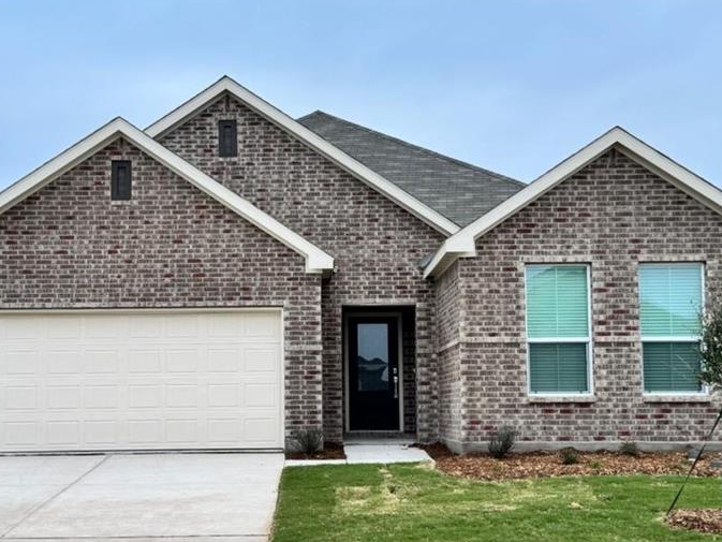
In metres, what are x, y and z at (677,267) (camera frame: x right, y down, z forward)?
(4.46, -0.05, 15.36)

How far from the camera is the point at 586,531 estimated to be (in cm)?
921

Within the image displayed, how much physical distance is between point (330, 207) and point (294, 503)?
309 inches

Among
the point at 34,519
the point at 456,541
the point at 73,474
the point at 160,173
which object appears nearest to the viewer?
the point at 456,541

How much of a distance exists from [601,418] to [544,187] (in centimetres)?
330

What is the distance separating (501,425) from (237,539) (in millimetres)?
6334

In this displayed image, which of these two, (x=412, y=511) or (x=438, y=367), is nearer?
(x=412, y=511)

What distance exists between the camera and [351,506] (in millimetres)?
10589

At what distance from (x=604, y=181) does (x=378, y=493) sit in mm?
6376

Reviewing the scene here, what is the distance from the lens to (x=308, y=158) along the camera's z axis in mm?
18250

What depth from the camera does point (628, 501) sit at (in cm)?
1062

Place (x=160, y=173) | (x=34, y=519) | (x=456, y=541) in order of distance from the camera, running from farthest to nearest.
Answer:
(x=160, y=173) > (x=34, y=519) > (x=456, y=541)

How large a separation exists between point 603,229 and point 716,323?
5.66 metres

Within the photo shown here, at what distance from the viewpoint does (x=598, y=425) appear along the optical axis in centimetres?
1502

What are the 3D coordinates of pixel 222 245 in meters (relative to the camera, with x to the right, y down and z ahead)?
(-2.06, -0.38, 16.14)

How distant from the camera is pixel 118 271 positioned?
52.6 ft

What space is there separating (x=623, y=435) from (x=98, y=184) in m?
8.40

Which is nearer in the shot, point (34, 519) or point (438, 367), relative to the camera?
point (34, 519)

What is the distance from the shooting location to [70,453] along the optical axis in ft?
52.0

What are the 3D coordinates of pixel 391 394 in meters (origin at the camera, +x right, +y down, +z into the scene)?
(0.52, 2.15, 18.97)

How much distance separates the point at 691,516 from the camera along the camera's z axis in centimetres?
975
